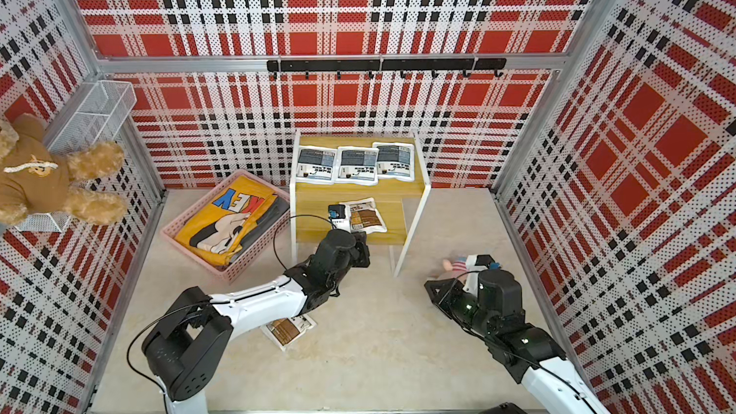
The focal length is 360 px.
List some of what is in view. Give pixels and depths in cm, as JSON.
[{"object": "pink plastic basket", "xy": [169, 235], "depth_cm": 103.4}, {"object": "yellow printed cloth", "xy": [215, 233], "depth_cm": 103.2}, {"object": "white wire basket", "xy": [98, 114], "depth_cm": 78.9}]
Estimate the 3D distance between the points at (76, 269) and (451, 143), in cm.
111.2
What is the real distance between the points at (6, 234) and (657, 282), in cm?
124.4
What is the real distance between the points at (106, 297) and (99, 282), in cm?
5.5
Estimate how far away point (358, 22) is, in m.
0.860
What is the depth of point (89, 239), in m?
0.903
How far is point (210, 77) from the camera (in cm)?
96.5
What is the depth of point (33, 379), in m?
0.713
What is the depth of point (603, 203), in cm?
84.0
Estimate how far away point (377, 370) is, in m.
0.857
